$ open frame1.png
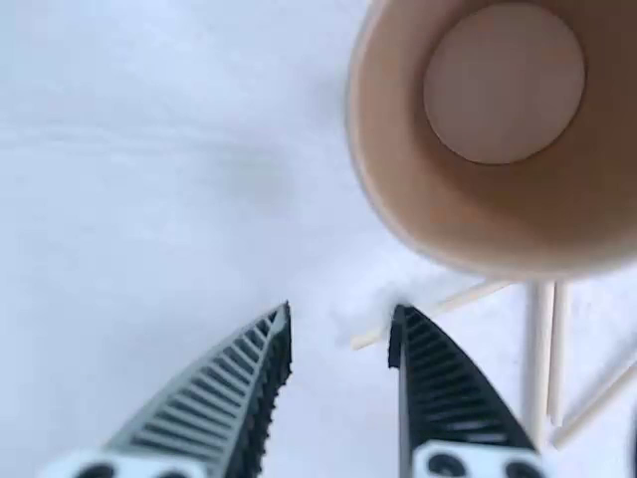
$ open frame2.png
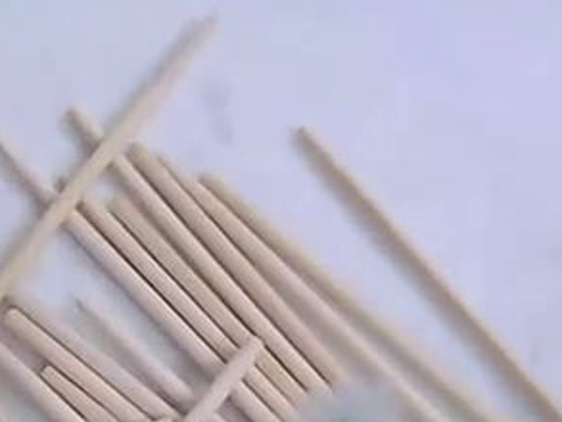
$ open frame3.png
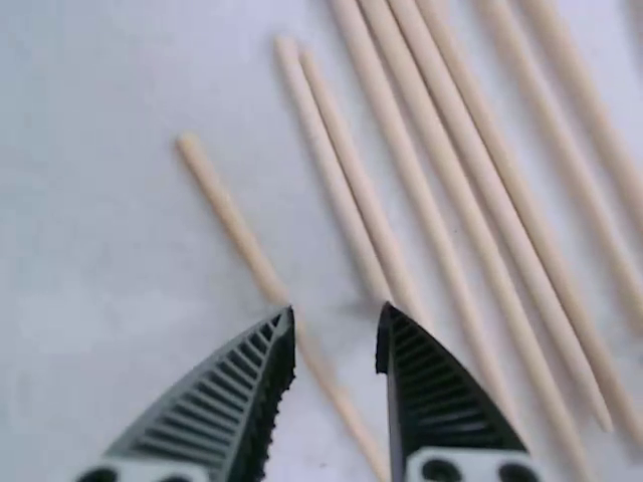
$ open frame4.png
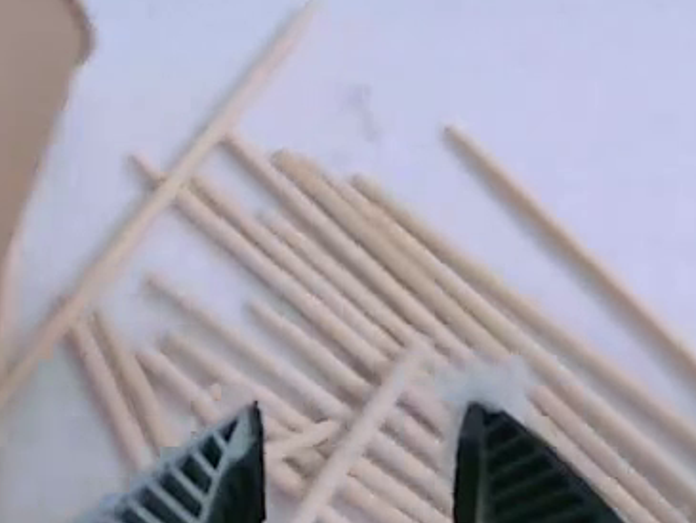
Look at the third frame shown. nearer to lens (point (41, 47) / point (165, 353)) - point (41, 47)
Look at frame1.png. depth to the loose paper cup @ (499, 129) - 16.1 centimeters
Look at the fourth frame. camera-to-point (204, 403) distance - 20.9 centimeters
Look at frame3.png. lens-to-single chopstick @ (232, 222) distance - 14.0 centimeters
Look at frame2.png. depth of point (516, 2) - 27.8 centimeters
